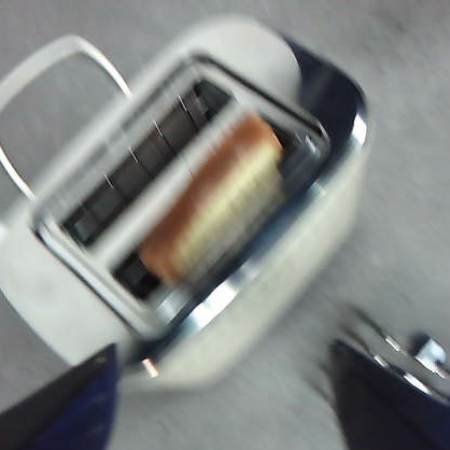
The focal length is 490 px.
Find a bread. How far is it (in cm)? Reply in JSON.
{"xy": [218, 210], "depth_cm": 28.7}
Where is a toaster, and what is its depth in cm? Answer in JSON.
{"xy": [69, 269], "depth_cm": 30.6}
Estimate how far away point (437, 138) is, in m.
0.47
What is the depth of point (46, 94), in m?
0.57
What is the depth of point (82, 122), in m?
0.55
